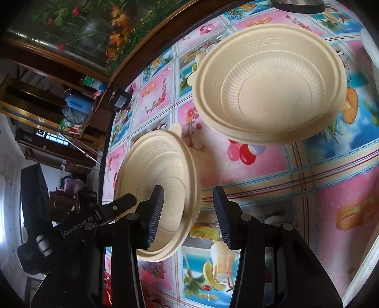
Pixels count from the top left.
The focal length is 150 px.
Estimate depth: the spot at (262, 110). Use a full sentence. The distance from the camera to the spot at (262, 110) is 12.8 cm.
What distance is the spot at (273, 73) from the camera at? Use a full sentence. The distance from the camera to the spot at (273, 73) is 12.4 cm.
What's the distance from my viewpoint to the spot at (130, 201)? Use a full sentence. Looking through the camera, the spot at (130, 201) is about 16.6 cm away.
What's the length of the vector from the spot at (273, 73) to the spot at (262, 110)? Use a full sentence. The actual distance between the spot at (273, 73) and the spot at (262, 110) is close to 5.2 cm.
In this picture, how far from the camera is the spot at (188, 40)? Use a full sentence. The spot at (188, 40) appears at a camera distance of 27.0 cm.
